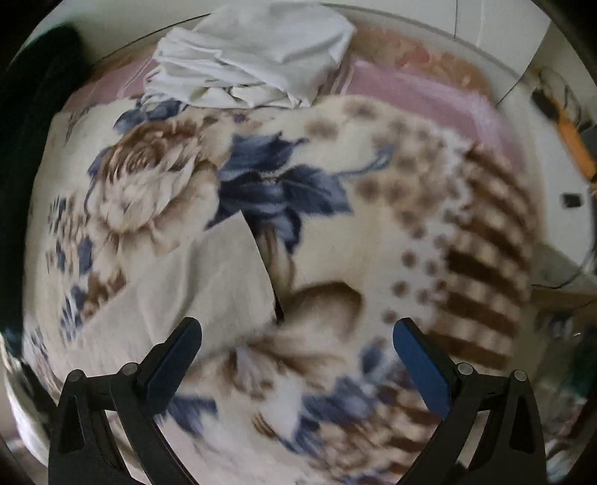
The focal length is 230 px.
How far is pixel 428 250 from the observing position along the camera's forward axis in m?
0.16

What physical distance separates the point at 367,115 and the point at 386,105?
0.03 metres

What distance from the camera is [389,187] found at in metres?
0.17

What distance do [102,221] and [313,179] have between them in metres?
0.24

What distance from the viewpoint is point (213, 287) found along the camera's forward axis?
0.17 meters

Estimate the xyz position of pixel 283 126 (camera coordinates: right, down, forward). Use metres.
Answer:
(-0.013, -0.111, 0.183)

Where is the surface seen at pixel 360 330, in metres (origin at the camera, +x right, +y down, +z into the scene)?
(0.046, 0.058, 0.159)

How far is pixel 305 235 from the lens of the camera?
0.566 feet

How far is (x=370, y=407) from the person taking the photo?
0.15m

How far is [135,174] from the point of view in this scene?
0.19 m

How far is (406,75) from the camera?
17.2cm

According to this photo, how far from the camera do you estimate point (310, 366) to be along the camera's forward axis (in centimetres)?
16.0

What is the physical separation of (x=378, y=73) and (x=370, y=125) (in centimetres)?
7.6

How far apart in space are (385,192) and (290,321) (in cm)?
12.4

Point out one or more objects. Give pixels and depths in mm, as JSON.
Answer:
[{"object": "crumpled white garment", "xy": [258, 56], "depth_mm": 162}, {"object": "pink sheet", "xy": [421, 93], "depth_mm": 170}, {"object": "bedspread", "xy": [335, 238], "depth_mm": 170}]
